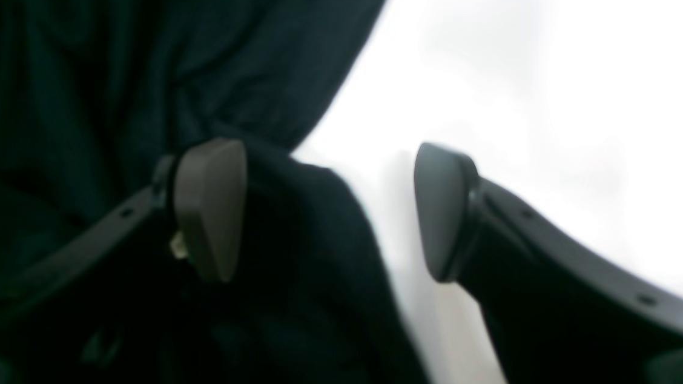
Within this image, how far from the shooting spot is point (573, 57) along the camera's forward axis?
0.150 m

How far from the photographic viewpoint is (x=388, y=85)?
159 mm

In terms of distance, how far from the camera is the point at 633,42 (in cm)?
14.7

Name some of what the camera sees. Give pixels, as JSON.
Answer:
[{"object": "black cloth", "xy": [121, 54]}]

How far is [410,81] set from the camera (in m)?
0.158

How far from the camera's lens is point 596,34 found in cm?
14.9

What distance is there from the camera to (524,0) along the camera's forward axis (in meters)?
0.151

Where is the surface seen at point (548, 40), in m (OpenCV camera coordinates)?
(0.094, -0.069, 0.151)

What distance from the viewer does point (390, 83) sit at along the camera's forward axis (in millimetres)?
158

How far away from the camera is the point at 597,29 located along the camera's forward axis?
0.149 m

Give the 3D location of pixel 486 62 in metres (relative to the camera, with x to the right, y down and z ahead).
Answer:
(0.067, -0.060, 0.155)
